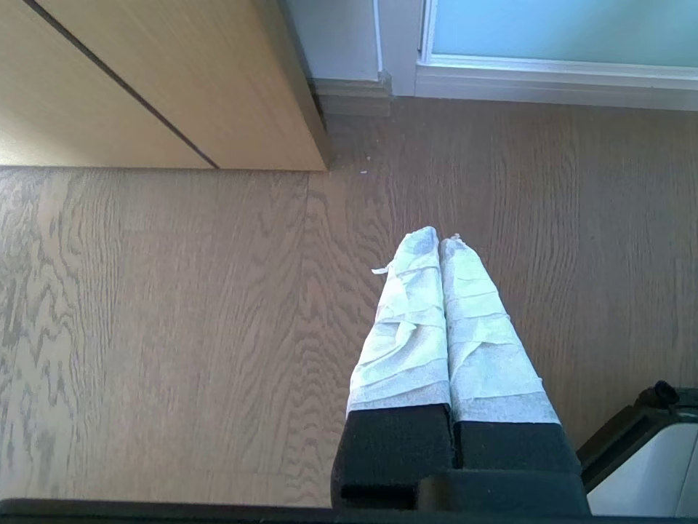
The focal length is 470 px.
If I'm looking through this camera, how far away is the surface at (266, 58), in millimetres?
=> 403 millimetres.
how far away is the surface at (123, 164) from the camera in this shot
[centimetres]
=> 68.9 centimetres.
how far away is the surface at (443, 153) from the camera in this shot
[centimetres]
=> 69.3 centimetres.
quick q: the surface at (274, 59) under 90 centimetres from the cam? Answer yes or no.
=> Yes.
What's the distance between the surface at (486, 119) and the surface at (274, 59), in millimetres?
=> 398 millimetres.
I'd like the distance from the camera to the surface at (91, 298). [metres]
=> 0.691 metres.
